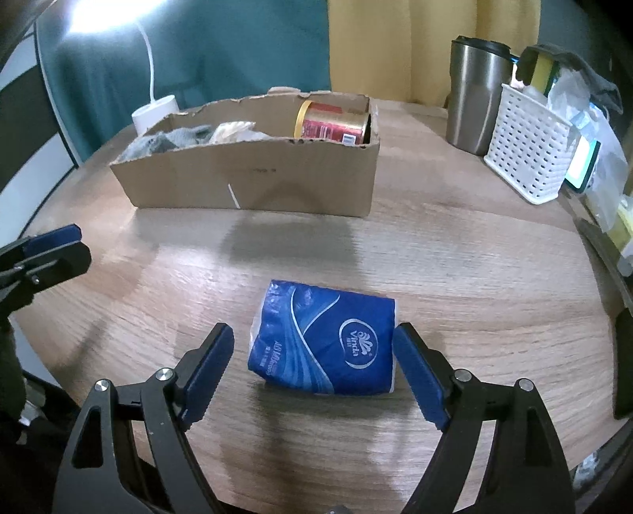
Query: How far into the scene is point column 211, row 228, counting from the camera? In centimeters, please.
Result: 19 centimeters.
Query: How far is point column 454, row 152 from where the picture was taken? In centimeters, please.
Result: 26 centimeters.
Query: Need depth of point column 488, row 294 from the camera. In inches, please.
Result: 5 inches.
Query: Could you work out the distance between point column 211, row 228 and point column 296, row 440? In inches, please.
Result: 7 inches.
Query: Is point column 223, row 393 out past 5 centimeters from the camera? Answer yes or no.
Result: Yes.
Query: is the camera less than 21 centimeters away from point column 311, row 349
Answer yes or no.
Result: Yes.
